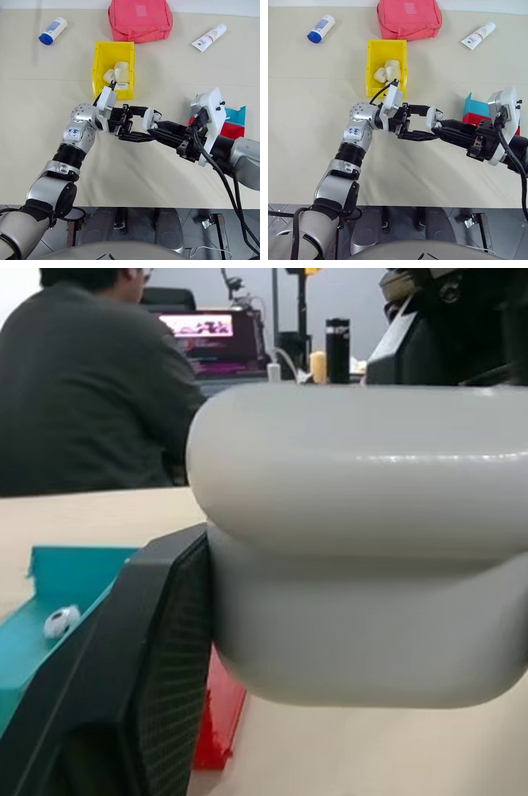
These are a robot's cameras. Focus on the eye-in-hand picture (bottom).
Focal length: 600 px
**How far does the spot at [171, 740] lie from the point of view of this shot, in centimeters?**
Roughly 7.2 cm.

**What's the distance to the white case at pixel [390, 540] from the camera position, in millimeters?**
Roughly 76 mm.

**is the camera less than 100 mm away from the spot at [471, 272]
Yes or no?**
No.

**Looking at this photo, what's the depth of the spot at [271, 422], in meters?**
Roughly 0.077 m.

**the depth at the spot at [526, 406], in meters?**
Roughly 0.075 m.

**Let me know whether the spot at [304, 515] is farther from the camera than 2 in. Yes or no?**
Yes.

